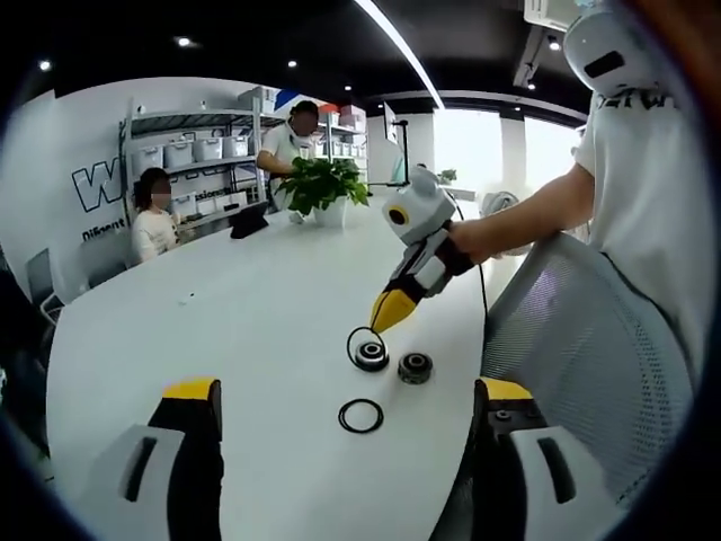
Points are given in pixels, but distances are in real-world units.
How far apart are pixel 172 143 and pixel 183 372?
2.238 m

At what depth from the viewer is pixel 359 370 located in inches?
11.22

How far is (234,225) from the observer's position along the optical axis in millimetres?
895

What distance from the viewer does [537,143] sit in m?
3.608

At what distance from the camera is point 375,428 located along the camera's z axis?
0.676 ft

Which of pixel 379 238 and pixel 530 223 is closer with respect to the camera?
pixel 530 223

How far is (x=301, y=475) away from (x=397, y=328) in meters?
0.255

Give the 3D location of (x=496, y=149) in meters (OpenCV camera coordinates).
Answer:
(3.113, -2.785, 4.129)

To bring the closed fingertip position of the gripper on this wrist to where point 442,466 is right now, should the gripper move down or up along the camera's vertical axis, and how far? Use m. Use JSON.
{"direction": "down", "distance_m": 0.119}

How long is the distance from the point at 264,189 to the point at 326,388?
2.695 meters

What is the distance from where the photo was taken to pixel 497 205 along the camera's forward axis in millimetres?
820

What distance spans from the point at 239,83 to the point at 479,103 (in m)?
4.823

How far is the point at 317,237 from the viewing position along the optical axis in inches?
33.32

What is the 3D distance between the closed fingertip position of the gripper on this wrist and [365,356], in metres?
0.175

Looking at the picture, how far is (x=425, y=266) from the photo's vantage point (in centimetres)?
24.1

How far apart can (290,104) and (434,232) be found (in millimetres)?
4138

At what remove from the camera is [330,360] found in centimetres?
30.5

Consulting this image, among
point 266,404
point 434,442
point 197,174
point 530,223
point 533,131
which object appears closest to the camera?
point 434,442

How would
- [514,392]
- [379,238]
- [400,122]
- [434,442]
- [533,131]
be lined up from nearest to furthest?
[514,392]
[434,442]
[379,238]
[400,122]
[533,131]

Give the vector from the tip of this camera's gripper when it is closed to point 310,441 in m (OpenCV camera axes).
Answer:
(-0.050, 0.108, 0.077)

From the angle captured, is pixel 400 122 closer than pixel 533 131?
Yes

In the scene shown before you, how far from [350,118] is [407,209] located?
477.8 cm

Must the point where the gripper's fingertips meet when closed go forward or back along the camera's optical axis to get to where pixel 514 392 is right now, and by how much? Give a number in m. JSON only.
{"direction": "back", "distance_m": 0.033}

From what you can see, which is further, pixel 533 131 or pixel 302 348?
pixel 533 131

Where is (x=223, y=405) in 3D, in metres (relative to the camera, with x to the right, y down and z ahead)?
(-0.161, 0.158, 0.224)

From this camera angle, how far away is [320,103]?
12.166 feet

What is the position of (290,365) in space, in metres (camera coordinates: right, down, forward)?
(-0.089, 0.122, 0.294)
